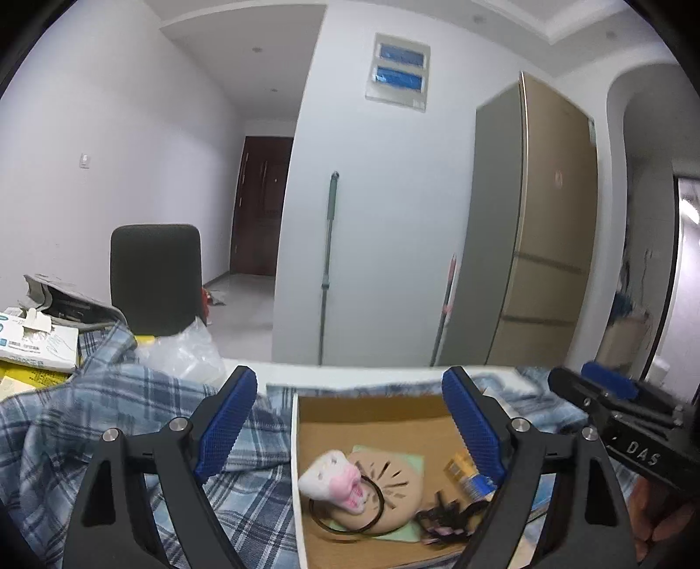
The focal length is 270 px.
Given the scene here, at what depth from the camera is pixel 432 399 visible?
0.288 metres

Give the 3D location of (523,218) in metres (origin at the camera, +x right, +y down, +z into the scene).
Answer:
(0.652, -0.291, 0.830)

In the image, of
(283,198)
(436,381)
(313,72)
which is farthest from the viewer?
(283,198)

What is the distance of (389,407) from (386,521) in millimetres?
142

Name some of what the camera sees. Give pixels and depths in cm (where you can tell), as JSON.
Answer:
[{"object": "clear bag", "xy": [192, 355]}, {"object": "thin dark ring", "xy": [345, 525]}, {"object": "green sheet", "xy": [411, 459]}, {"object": "dark chair", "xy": [155, 275], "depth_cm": 73.1}]

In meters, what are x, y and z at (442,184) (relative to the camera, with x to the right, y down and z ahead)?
(0.477, -0.575, 1.246)

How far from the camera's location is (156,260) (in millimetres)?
721

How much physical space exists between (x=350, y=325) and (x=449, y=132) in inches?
46.20

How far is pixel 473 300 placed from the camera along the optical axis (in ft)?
3.893

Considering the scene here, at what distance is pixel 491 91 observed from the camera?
1.094 meters

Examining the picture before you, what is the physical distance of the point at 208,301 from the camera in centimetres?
255.3

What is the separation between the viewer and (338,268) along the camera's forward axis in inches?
52.12

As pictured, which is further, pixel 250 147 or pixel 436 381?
pixel 250 147

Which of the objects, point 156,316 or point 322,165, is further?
point 322,165

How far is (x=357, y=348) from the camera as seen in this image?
1436 millimetres

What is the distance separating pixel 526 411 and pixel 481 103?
1608mm

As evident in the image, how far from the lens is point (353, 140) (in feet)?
3.844

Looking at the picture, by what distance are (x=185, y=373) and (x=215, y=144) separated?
325.2 centimetres
